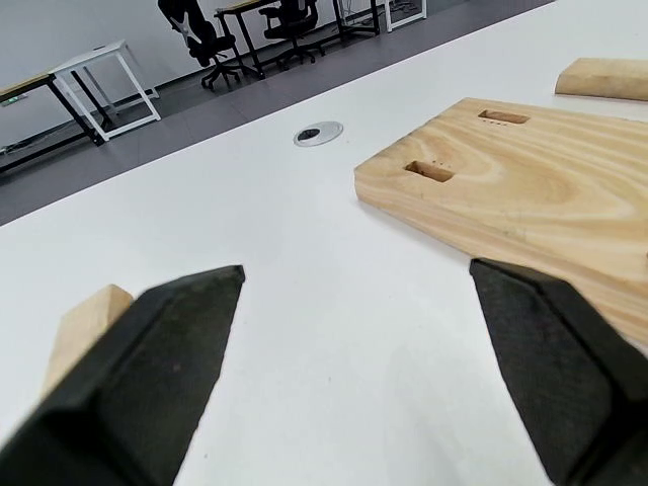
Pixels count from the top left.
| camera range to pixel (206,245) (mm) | 265 |
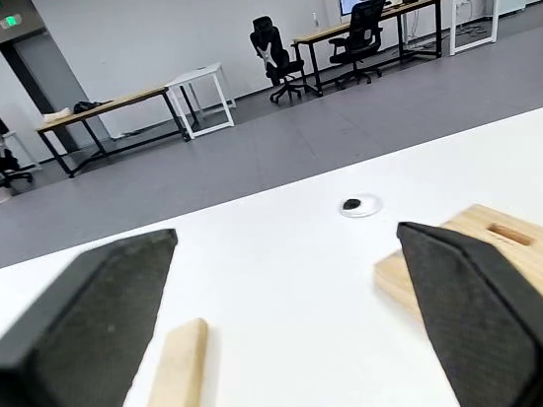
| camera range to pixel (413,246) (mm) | 87 |
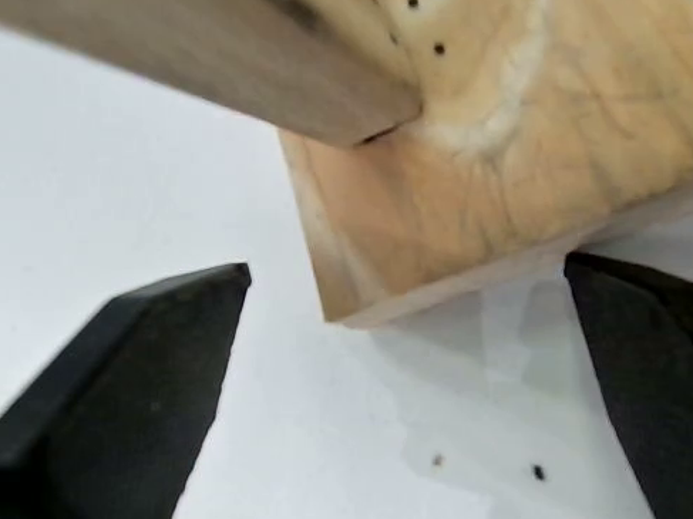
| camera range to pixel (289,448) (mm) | 120 |
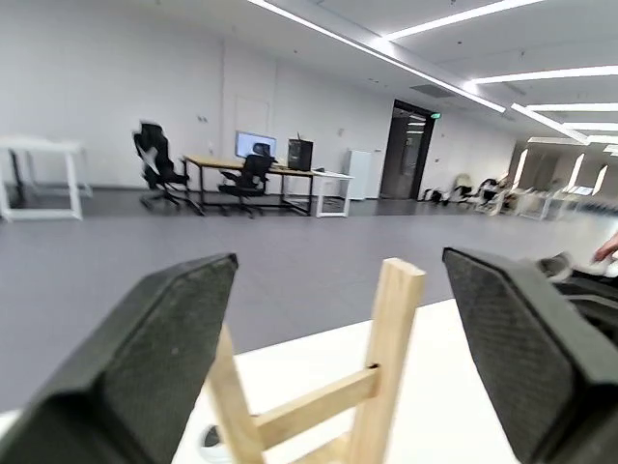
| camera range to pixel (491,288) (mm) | 69 |
